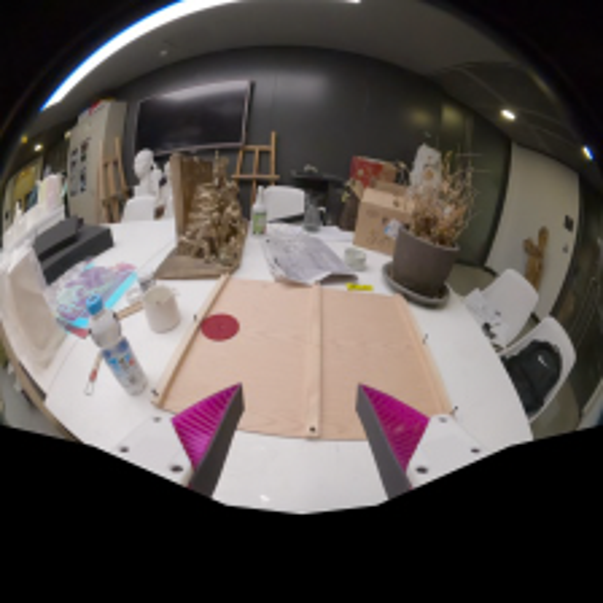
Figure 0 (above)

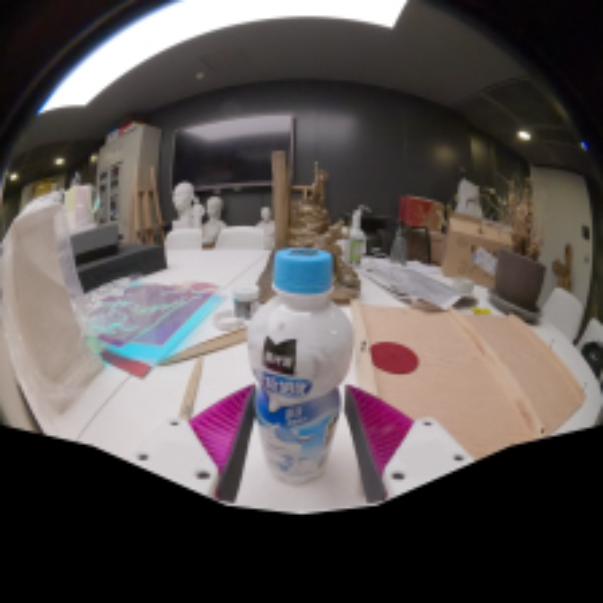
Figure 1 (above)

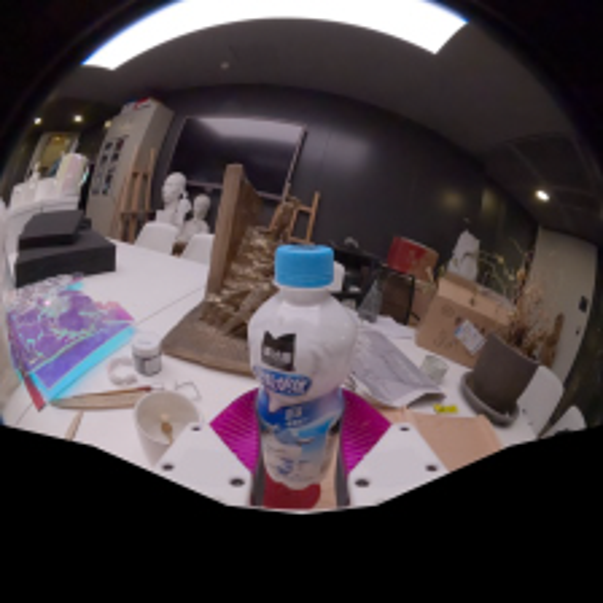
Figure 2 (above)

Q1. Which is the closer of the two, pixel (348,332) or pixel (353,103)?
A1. pixel (348,332)

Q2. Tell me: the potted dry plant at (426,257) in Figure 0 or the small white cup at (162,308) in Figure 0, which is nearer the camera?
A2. the small white cup

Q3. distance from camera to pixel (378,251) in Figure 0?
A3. 40.8 inches

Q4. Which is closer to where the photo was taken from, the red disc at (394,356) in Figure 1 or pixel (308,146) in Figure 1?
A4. the red disc at (394,356) in Figure 1

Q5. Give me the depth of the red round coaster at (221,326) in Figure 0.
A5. 20.6 inches

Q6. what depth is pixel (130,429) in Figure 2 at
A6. 8.6 inches

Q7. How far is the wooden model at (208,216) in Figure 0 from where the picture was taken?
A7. 29.4 inches

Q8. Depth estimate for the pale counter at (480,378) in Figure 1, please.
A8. 11.7 inches

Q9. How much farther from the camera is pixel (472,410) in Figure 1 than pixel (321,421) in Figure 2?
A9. 4.7 inches

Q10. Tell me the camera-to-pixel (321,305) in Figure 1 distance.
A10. 4.2 inches

